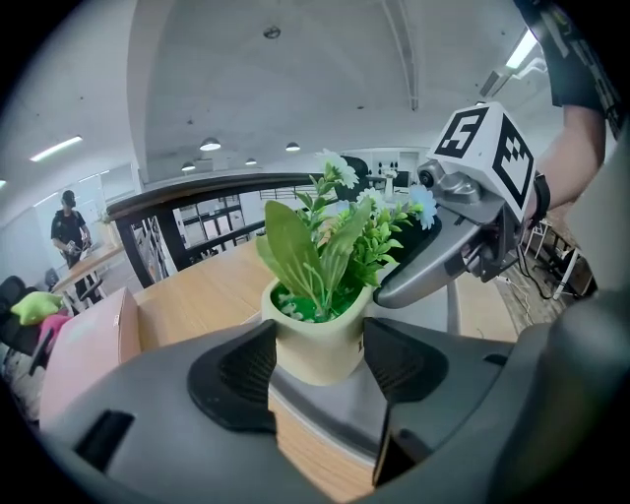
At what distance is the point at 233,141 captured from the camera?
4.806 meters

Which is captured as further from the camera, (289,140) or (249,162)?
(249,162)

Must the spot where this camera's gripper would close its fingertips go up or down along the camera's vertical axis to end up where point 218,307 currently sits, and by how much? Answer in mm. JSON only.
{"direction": "down", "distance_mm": 65}

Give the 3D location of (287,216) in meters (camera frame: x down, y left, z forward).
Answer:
(-0.021, 0.019, 0.094)

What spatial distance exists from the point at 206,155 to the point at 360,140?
6.144 meters

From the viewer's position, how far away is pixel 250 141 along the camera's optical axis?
5.234 m

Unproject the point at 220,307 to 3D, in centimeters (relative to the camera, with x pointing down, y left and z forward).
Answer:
(11.8, 19.6, 25.7)

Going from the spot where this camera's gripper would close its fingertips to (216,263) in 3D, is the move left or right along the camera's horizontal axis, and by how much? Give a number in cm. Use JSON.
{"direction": "left", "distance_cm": 33.0}

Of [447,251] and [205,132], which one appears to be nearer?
[447,251]

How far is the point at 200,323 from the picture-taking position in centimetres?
21.7

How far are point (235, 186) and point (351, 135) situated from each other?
614.4cm

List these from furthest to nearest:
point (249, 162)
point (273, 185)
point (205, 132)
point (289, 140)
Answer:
point (249, 162) → point (289, 140) → point (205, 132) → point (273, 185)

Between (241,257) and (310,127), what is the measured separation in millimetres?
6537

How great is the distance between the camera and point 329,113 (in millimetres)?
4312

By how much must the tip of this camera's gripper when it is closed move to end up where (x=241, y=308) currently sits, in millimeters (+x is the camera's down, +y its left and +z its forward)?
(61, 154, 147)

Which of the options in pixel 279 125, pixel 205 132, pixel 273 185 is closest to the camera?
pixel 273 185

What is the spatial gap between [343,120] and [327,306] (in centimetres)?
650.4

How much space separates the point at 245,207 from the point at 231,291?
29.616 feet

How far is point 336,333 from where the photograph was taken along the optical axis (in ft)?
0.274

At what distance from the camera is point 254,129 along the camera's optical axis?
447.3 cm

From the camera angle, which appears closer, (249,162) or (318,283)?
(318,283)

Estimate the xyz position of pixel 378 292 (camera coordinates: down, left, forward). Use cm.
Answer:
(3.5, -4.9, 11.2)

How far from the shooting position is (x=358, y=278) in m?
0.110

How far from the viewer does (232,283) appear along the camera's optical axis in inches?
12.83

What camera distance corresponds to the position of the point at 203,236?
20.592 ft

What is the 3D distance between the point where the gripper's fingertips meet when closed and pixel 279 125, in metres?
6.751

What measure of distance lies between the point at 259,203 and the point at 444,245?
9.055 meters
